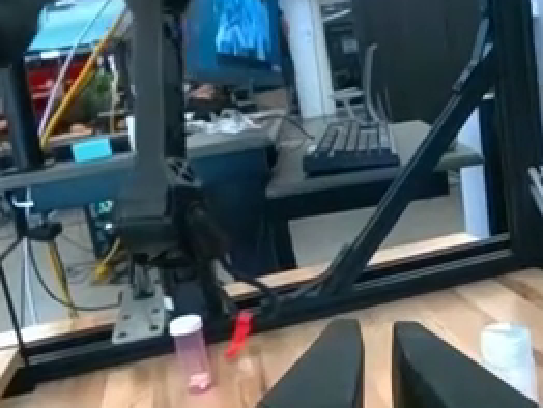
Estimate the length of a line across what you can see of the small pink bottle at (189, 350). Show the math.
Actual span ≈ 6.9 cm
Endpoints: (183, 315), (197, 392)
Apparent span = √((197 − 183)² + (392 − 315)²) = 78 px
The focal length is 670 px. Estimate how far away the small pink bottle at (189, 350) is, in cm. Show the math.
Depth = focal length × actual span / apparent span = 670 × 6.9 / 78 = 59.3 cm
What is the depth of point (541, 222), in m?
0.70
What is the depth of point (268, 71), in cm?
140.6
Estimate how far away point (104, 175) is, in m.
1.08
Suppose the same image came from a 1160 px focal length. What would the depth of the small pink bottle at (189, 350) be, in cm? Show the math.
Depth = focal length × actual span / apparent span = 1160 × 6.9 / 78 = 102.6 cm
